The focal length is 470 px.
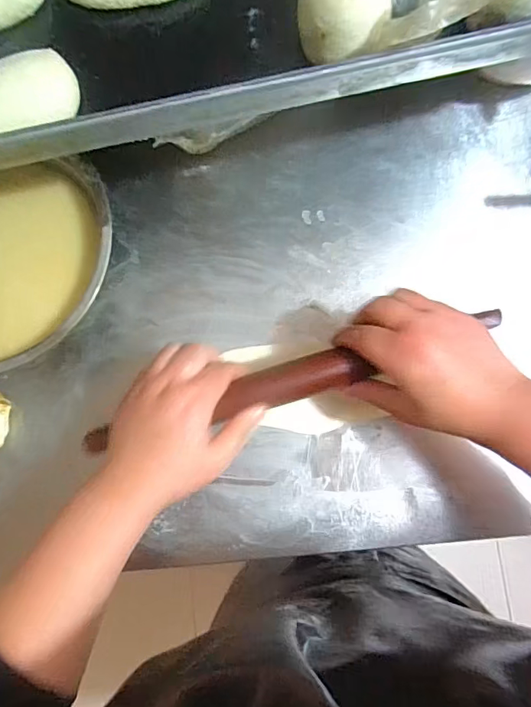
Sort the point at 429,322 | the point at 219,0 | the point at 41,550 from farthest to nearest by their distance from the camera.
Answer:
the point at 219,0 > the point at 429,322 > the point at 41,550

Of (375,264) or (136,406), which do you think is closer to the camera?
(136,406)

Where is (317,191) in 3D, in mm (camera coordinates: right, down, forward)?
(49, -158, 474)

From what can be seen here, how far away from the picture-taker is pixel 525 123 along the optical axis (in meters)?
0.48

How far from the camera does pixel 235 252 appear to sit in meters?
0.46

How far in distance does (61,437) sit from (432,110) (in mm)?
483

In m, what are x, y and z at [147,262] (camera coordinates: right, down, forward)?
(-0.117, -0.089, 0.461)

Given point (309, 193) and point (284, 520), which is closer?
point (284, 520)

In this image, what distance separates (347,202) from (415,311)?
0.598ft

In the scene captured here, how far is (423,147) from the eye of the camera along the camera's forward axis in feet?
1.58

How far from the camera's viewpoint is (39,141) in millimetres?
353

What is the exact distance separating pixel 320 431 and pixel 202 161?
290mm

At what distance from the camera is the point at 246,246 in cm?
46.1

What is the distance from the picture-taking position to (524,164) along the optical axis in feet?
1.57

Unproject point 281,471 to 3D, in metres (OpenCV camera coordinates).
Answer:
(0.014, 0.108, 0.418)

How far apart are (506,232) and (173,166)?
0.33 meters

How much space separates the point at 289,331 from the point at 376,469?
0.15 meters

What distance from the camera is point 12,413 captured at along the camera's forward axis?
42.4cm

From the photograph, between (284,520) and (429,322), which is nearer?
(429,322)

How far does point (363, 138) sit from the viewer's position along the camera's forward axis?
1.599 feet

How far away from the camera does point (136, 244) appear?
461 millimetres

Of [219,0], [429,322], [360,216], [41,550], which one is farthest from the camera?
[360,216]

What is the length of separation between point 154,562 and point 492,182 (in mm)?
476
